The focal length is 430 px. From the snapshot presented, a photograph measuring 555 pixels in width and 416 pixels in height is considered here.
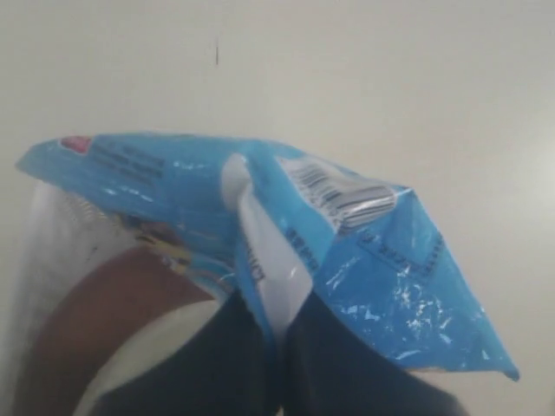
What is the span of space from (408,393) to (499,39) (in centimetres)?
50.0

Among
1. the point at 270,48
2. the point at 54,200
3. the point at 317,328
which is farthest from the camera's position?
the point at 270,48

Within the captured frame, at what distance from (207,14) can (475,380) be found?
36.7cm

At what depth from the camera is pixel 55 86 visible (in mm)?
304

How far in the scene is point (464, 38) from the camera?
44.6 centimetres

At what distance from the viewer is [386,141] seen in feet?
1.238

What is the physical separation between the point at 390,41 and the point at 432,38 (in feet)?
0.167

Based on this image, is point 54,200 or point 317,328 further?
point 54,200

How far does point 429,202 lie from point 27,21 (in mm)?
346

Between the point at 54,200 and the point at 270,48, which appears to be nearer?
the point at 54,200

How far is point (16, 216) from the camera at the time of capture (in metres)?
0.274

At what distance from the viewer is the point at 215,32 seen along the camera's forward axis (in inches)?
13.88

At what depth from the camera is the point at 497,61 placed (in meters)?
0.452

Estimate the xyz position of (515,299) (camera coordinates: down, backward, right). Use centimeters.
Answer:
(9.6, -37.6, 20.8)

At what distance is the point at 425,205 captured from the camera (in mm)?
372

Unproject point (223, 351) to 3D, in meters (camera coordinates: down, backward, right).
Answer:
(0.027, -0.072, -0.009)

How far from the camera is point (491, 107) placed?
431mm
